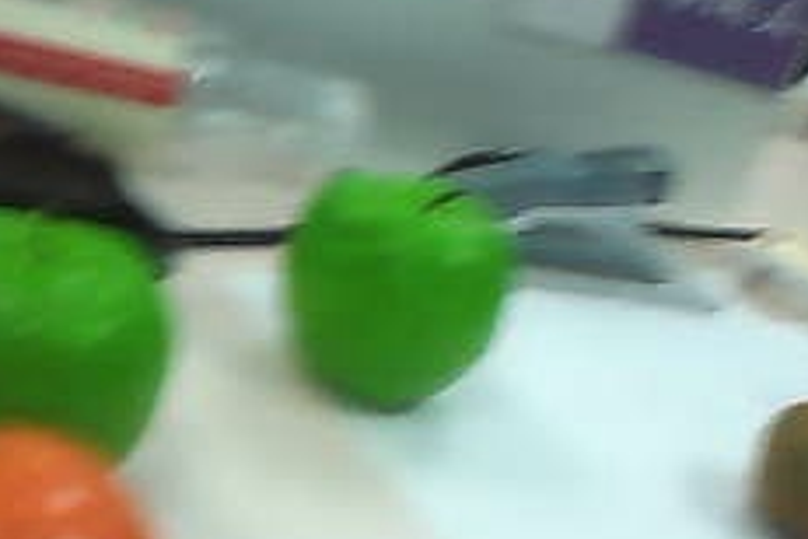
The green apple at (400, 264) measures 7.4 centimeters across.
